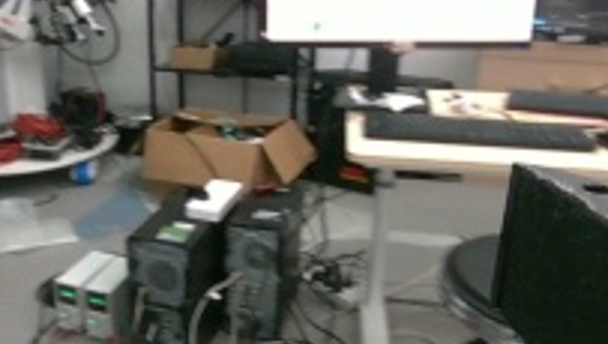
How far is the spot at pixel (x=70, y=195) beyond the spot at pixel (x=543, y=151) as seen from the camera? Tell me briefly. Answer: By about 1.35 metres.
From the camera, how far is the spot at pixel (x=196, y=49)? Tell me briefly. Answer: Maybe 3.12 metres.
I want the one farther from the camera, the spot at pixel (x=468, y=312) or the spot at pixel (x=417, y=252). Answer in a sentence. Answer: The farther one is the spot at pixel (x=417, y=252).
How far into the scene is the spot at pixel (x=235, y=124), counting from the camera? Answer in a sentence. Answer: I'd estimate 2.88 metres.
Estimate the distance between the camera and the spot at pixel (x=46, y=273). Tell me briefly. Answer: Around 2.06 metres.
